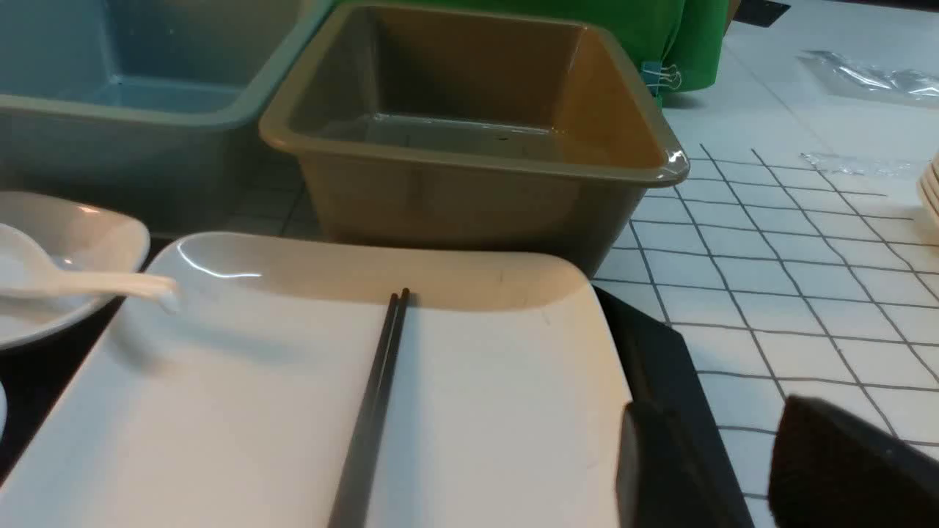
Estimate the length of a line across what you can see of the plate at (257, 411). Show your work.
Real size ≈ 24.8 cm
Edge pixels: (72, 379), (625, 379)
Apparent size = 625 − 72 = 553 px
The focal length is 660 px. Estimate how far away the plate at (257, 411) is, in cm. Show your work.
Depth = focal length × real size ÷ apparent size = 660 × 24.8 ÷ 553 = 29.6 cm
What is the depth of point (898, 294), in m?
0.443
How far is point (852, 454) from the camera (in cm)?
9.0
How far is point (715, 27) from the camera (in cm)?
64.7
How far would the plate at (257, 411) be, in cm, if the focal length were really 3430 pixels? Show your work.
Depth = focal length × real size ÷ apparent size = 3430 × 24.8 ÷ 553 = 153.8 cm
